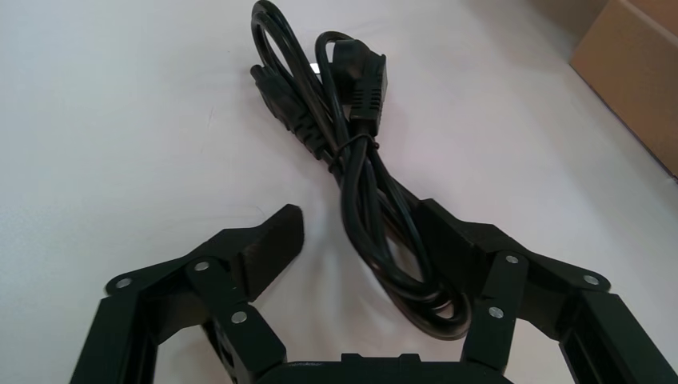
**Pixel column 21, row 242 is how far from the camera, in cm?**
16.5

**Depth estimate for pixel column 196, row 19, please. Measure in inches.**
9.2

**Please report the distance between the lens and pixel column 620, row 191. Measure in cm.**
22.2

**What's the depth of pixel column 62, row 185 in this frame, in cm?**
17.8

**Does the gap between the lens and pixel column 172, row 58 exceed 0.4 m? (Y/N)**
N

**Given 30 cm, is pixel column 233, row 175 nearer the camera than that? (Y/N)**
Y

